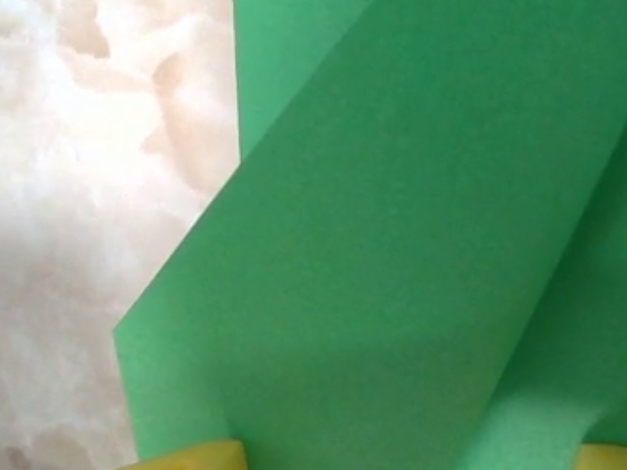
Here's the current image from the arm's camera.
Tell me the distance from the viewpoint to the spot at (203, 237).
9.0 centimeters
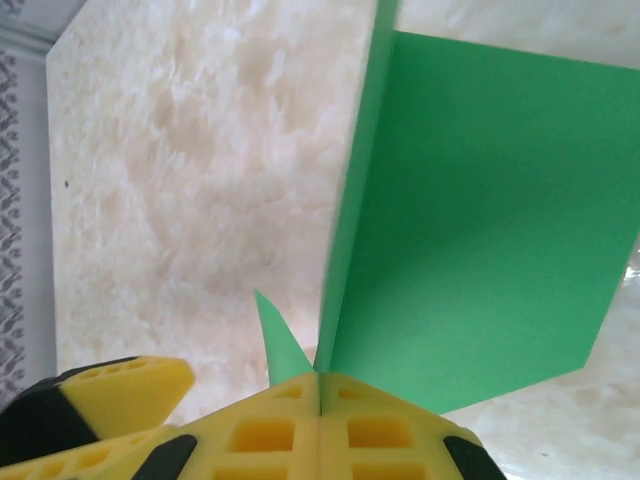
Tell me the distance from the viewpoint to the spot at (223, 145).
30.6 centimeters
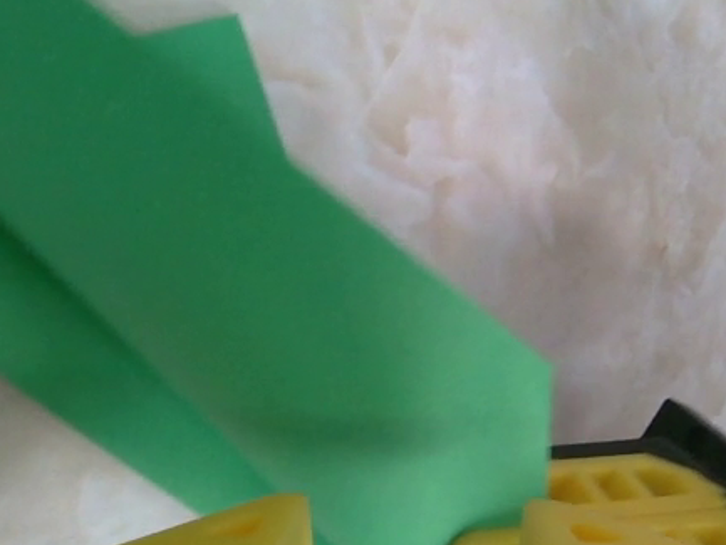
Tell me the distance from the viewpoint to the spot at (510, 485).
11.0 centimeters
